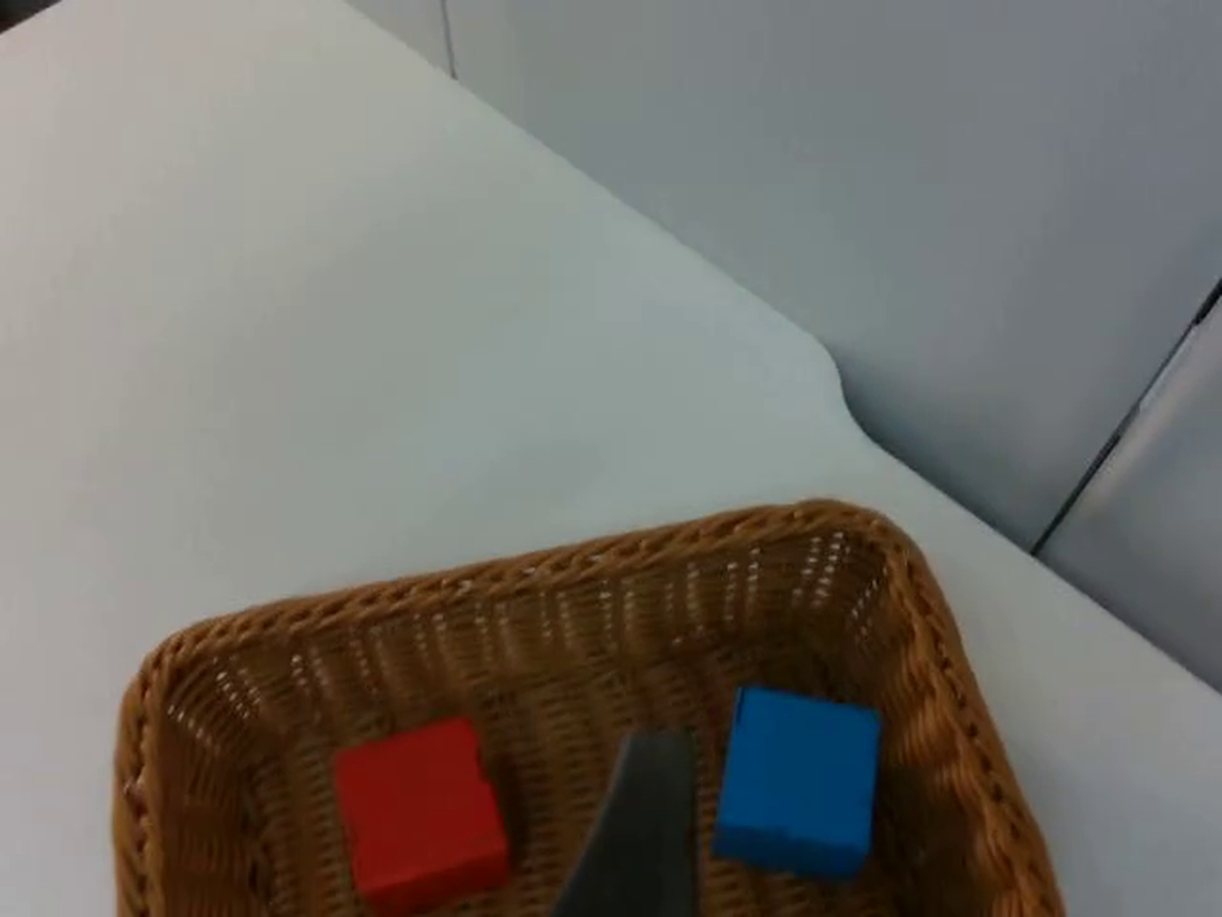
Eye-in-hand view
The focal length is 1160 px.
1. one word, left or right: which side of the blue cube near (800, 784) is the red cube near (417, 812) on in the picture?
left
2. Which direction, right or left, gets the blue cube near (800, 784) over to the basket near (575, 562)?
left
3. Is the width of the blue cube near (800, 784) larger than 0.02 m? Yes or no?
yes
4. Which way, up or down in the image, would the blue cube near (800, 784) have to slide to end up at the basket near (575, 562)?
up
